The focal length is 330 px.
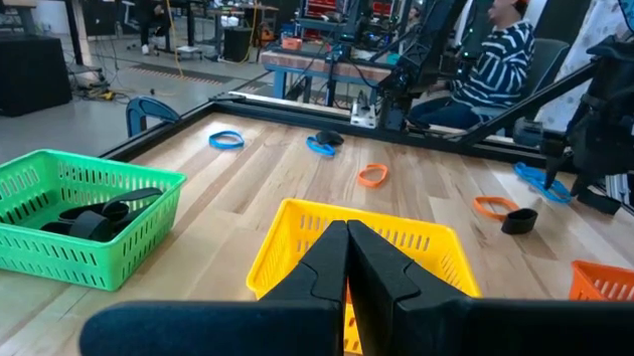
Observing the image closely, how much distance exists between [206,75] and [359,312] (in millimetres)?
5080

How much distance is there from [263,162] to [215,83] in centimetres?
427.6

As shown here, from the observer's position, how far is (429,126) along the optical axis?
2.209ft

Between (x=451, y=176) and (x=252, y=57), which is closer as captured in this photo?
(x=451, y=176)

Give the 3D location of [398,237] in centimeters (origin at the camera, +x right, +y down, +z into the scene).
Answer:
(7.2, 5.3, 28.8)

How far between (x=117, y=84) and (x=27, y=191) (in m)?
4.173

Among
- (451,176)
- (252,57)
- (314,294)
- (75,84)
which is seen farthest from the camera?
(252,57)

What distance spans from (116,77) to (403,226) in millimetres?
4711

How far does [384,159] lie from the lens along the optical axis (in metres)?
0.559

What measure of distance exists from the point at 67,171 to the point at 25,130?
3015 millimetres

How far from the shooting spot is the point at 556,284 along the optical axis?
31.9cm

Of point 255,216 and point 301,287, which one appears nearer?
point 301,287

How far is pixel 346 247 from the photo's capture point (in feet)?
0.270

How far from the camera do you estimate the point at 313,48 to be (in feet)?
6.036

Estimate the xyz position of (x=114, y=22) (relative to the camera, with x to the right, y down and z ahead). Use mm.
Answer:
(-2794, -2143, 4477)

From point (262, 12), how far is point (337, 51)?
3.855 metres

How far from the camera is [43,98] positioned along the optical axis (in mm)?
2957

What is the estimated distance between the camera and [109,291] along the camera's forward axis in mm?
248

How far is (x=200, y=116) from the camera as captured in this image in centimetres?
62.1

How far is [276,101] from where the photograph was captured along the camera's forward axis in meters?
0.771

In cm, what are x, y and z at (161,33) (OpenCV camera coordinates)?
(-225.2, -209.2, 471.2)

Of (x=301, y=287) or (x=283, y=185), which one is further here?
(x=283, y=185)

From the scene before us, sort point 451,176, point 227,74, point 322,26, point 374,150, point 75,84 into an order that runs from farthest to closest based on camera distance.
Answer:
1. point 227,74
2. point 75,84
3. point 322,26
4. point 374,150
5. point 451,176
